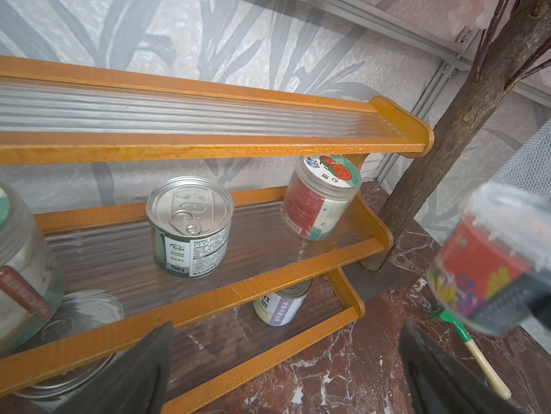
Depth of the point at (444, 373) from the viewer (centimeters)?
6.6 centimeters, roughly.

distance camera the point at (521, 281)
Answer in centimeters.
Estimated at 11.3 centimeters.

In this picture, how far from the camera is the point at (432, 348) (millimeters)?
Approximately 75 millimeters.

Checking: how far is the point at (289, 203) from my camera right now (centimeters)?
Looks like 30.7 centimeters.

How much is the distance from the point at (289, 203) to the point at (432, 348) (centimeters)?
Around 23.9 centimeters, point to point.

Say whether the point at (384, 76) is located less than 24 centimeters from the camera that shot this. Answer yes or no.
no

